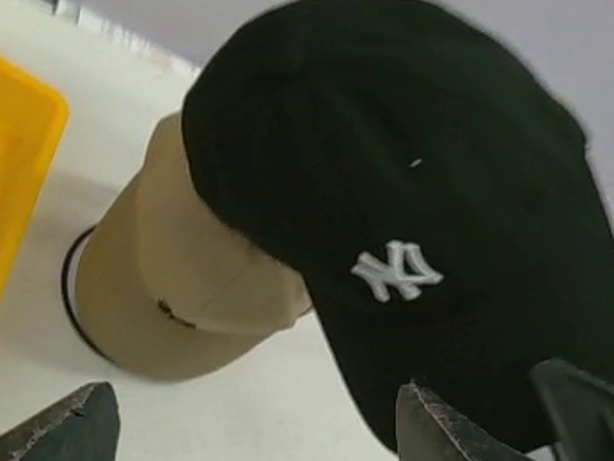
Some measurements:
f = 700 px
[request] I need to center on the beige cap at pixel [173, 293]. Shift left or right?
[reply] For the beige cap at pixel [173, 293], it's left.
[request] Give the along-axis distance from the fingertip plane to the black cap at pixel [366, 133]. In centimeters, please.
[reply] Roughly 17.3 centimeters ahead of the tips.
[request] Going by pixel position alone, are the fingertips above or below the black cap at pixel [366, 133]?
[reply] In the image, the fingertips are below the black cap at pixel [366, 133].
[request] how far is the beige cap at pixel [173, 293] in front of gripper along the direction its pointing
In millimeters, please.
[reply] 246 millimeters from the fingertips.
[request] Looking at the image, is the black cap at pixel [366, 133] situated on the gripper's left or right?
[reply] Right!
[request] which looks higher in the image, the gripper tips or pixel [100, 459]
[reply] The gripper tips are higher in the image.
